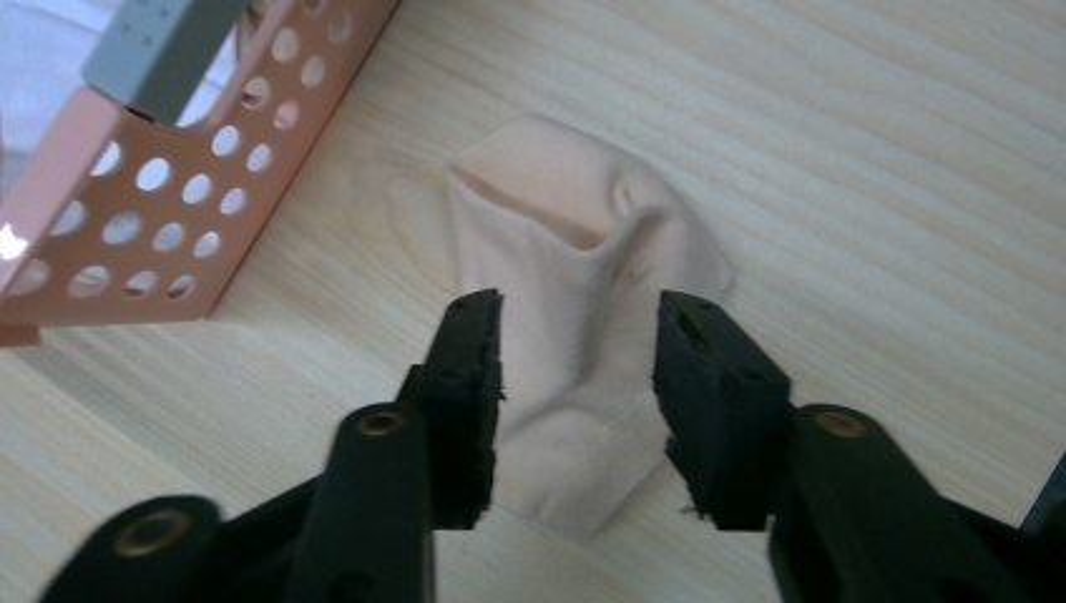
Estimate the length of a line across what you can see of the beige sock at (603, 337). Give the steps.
Real size ~ 11.4 cm
Endpoints: (572, 131), (627, 494)
Size in the image = sqrt((627 - 572)**2 + (494 - 131)**2) = 367 px
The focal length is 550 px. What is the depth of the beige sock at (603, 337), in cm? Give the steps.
Depth = focal length * real size / size in the image = 550 * 11.4 / 367 = 17.1 cm
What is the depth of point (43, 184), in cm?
10.0
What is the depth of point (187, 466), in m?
0.182
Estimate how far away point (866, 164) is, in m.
0.165
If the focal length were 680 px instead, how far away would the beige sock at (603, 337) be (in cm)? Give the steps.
Depth = focal length * real size / size in the image = 680 * 11.4 / 367 = 21.1 cm
